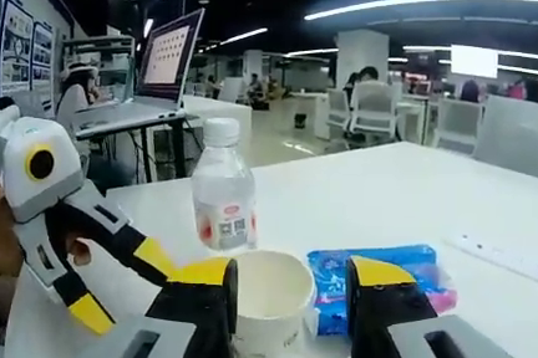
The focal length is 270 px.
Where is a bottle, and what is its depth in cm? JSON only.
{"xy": [223, 187], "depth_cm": 21.6}
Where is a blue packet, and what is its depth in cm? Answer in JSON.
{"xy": [331, 286], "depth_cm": 19.8}
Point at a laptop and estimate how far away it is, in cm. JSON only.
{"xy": [161, 71], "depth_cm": 61.7}
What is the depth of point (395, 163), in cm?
72.0
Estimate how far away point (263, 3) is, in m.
4.43
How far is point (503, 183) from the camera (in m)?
0.54
